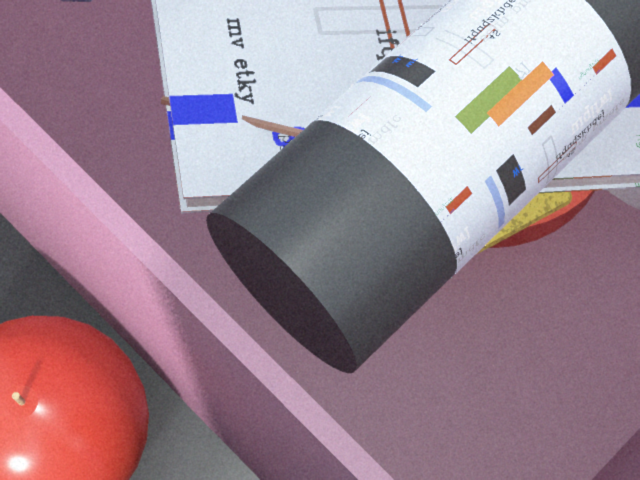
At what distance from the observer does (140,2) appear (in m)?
0.57

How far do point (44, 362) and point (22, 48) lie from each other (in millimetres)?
175

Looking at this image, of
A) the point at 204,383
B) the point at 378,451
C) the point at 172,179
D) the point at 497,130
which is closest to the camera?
the point at 497,130

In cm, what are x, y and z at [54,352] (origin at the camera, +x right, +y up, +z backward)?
(-9.5, -4.0, -45.7)

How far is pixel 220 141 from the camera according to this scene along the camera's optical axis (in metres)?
0.41

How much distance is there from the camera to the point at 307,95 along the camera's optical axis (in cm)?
42.3

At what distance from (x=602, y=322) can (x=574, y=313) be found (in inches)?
0.47

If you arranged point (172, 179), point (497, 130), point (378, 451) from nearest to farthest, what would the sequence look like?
point (497, 130)
point (378, 451)
point (172, 179)

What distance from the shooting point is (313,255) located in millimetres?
331

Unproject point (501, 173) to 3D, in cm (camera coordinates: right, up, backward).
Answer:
(5.0, 1.8, -35.1)

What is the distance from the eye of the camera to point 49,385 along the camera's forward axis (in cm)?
45.0

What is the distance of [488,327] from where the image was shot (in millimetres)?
529

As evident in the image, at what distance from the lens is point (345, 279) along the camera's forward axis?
0.33 m

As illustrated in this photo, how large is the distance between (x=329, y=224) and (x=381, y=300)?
25 mm

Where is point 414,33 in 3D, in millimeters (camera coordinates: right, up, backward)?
(27, 60, -372)

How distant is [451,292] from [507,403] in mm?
51

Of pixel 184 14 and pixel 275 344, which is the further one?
pixel 275 344

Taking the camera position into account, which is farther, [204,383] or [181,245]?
[181,245]

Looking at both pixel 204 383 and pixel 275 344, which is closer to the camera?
pixel 204 383

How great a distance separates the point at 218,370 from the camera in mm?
350

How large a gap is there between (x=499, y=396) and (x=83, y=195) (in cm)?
25.5

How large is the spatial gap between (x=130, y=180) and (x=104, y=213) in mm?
237

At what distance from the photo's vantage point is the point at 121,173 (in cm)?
54.9
